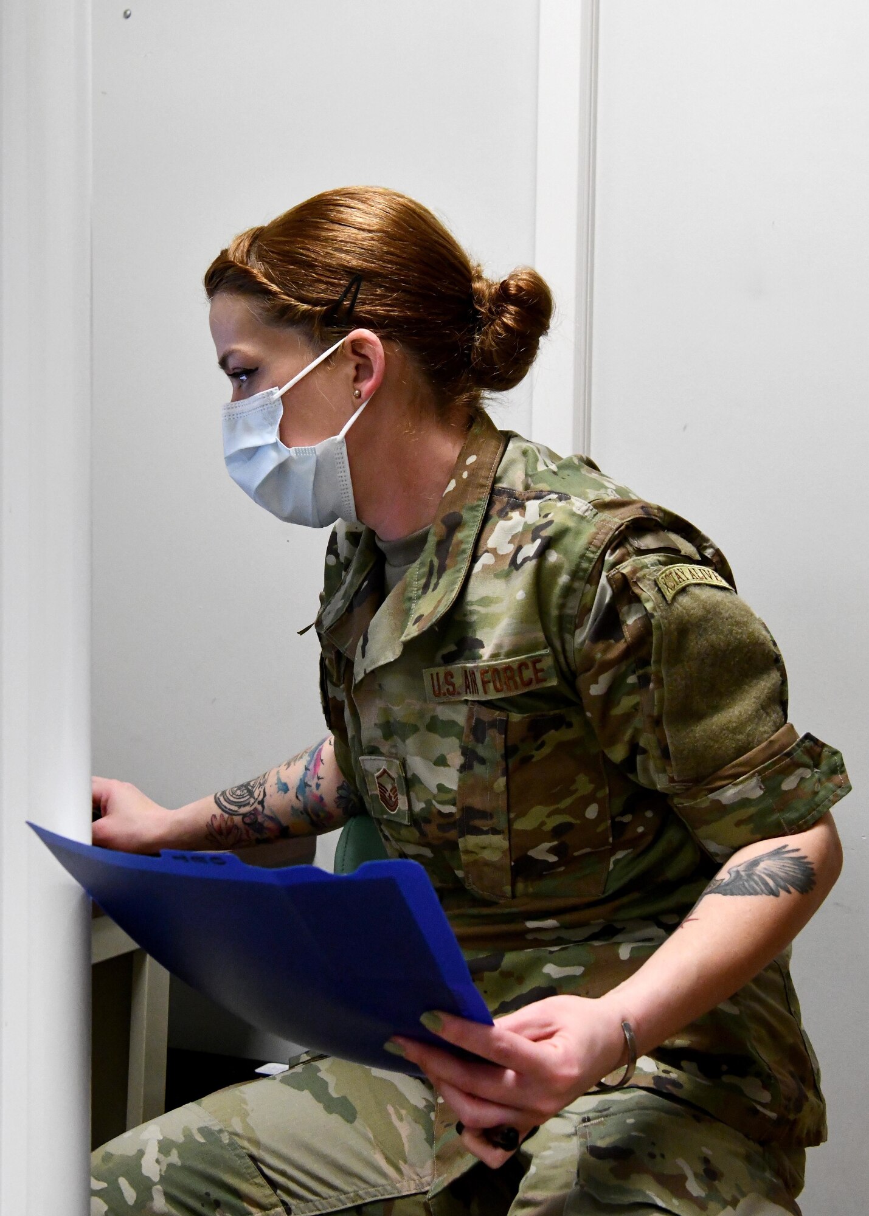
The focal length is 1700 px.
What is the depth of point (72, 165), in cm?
83.2
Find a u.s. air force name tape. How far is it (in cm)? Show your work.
Pixel: (491, 677)
Opposite edges: (426, 687), (554, 669)
Size in the image = sqrt((554 - 426)^2 + (687 - 669)^2) = 129 px
Actual size ≈ 8.3 cm
Depth = focal length * actual size / size in the image = 1700 * 8.3 / 129 = 109.4 cm
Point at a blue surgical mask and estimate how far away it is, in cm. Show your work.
Pixel: (289, 467)
Opposite edges: (238, 401), (347, 520)
Size in the image = sqrt((347 - 238)^2 + (520 - 401)^2) = 161 px
Actual size ≈ 11.6 cm
Depth = focal length * actual size / size in the image = 1700 * 11.6 / 161 = 122.5 cm
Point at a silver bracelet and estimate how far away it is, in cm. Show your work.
Pixel: (627, 1065)
Opposite edges: (607, 1092), (632, 1026)
Size in the image = sqrt((632 - 607)^2 + (1092 - 1026)^2) = 71 px
Actual size ≈ 3.8 cm
Depth = focal length * actual size / size in the image = 1700 * 3.8 / 71 = 91.0 cm
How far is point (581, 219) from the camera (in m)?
1.607
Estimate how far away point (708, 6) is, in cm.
155.1
